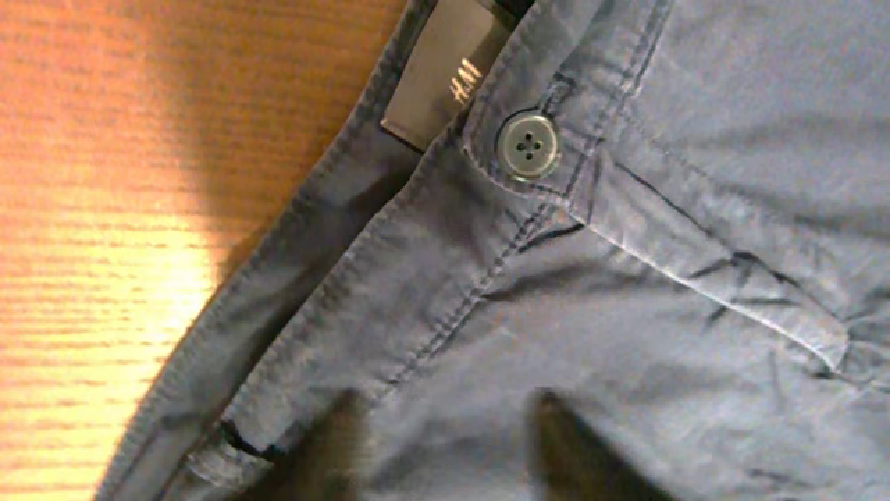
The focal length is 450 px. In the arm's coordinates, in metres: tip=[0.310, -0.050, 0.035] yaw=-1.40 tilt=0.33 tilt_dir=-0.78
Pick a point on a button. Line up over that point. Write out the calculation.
Button: at (529, 146)
Spot straight below the gripper: (403, 323)
Gap right in the image: about 0.038 m
Gap up in the image: about 0.052 m
Image right, in the arm's axes = (cos(yaw), sin(yaw)) = (cos(-1.40), sin(-1.40)) = (0.170, -0.985)
Image up, in the arm's axes = (-sin(yaw), cos(yaw)) = (0.985, 0.170)
Move = gap right * image right + gap up * image up = 0.038 * (0.170, -0.985) + 0.052 * (0.985, 0.170) = (0.058, -0.029) m
New position = tip + move = (0.310, -0.050) + (0.058, -0.029) = (0.368, -0.079) m
Length of the move = sqrt(0.058^2 + (-0.029)^2) = 0.065 m
Lined up before moving (within 0.02 m)? 0.065 >= 0.02, so no
